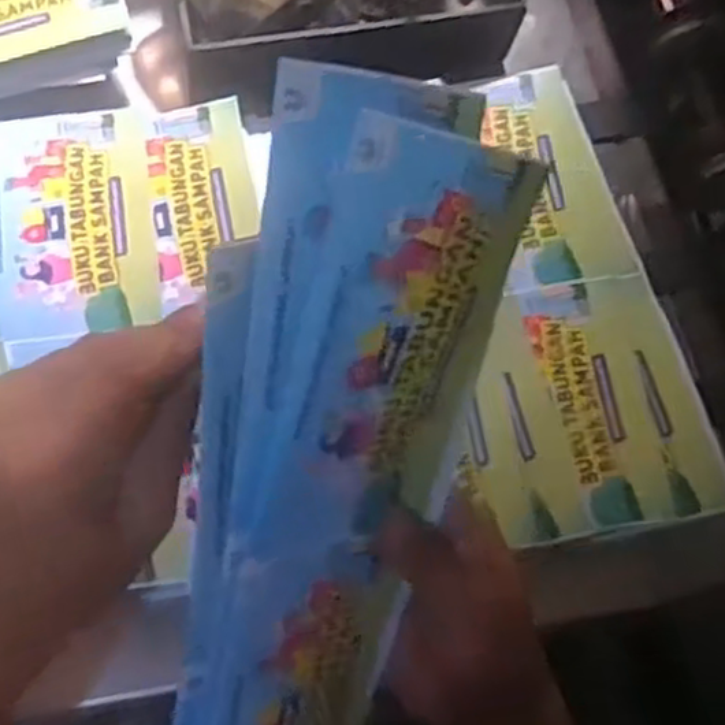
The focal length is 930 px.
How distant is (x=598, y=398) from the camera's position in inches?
23.38

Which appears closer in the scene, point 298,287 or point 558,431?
point 298,287

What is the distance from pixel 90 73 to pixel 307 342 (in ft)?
1.290

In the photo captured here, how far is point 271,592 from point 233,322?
10.9 cm

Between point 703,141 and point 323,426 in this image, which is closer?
point 323,426

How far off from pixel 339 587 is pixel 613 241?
1.158ft

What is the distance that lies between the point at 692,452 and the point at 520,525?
11.8cm

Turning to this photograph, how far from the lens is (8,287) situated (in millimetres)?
547

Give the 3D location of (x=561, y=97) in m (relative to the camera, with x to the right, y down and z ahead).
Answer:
(0.131, -0.178, 0.672)

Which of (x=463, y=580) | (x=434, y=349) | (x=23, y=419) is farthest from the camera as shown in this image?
(x=463, y=580)

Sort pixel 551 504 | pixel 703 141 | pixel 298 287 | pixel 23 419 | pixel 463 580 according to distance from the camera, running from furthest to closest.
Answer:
pixel 703 141 > pixel 551 504 > pixel 463 580 > pixel 298 287 > pixel 23 419

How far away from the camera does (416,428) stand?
15.00 inches

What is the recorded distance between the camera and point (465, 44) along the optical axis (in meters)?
0.675

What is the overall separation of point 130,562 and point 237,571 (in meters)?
0.039

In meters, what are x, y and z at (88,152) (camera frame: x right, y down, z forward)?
(-0.177, -0.135, 0.589)

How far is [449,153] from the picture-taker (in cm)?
32.3

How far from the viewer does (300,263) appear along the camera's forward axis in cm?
30.6

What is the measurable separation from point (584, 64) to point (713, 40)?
94 millimetres

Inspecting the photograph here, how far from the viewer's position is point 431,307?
0.352 meters

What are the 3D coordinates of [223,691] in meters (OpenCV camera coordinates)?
(-0.051, 0.122, 0.335)

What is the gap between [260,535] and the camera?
32.5 cm

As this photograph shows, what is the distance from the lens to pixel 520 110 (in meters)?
0.656

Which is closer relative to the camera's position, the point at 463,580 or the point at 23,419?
the point at 23,419
